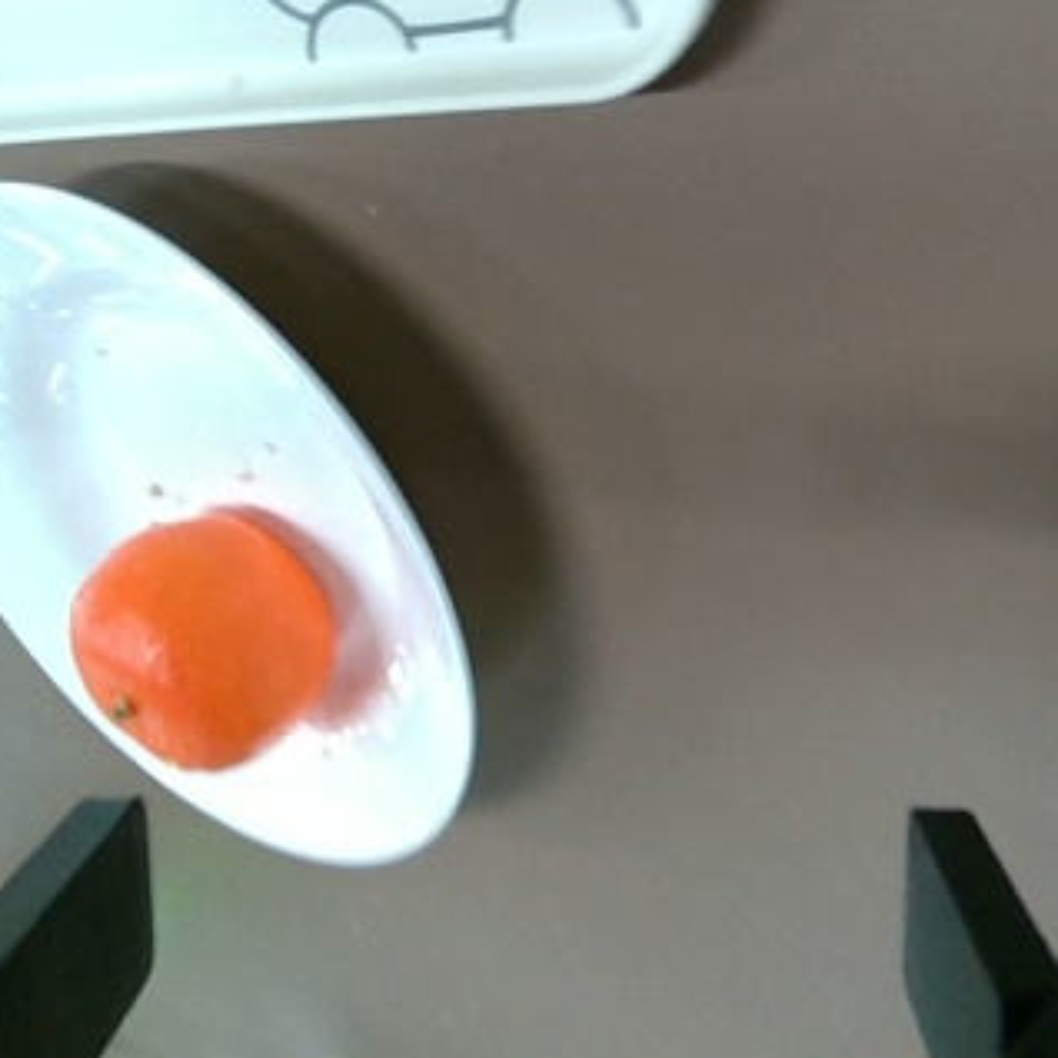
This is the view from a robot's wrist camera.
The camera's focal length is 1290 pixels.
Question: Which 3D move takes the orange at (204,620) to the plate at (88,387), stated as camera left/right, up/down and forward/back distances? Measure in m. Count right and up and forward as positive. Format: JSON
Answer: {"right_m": -0.052, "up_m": 0.063, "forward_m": 0.048}

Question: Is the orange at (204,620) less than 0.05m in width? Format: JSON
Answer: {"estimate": false}

